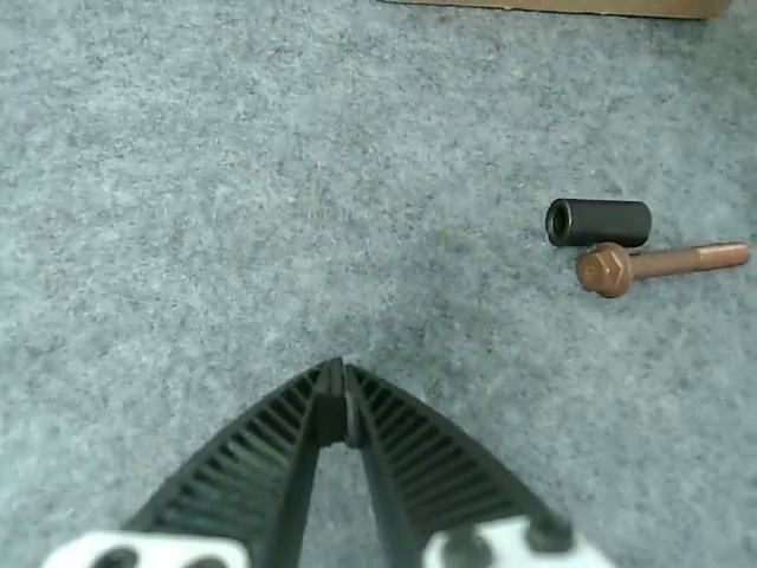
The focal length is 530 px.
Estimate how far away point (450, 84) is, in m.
0.235
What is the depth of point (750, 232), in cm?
22.8
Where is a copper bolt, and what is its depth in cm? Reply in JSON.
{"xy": [659, 262], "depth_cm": 19.9}
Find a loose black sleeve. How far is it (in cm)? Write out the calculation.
Location: (597, 224)
Opposite edges: (598, 200), (598, 242)
Apparent size = 242 - 200 = 42 px
Physical size: about 1.6 cm
Depth = focal length * physical size / apparent size = 530 * 1.6 / 42 = 20.2 cm
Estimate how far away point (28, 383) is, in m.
0.158
